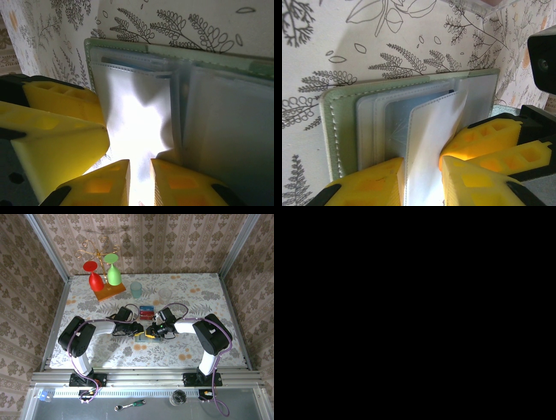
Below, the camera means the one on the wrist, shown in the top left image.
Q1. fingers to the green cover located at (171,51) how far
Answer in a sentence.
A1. The green cover located at (171,51) is 6.3 cm away.

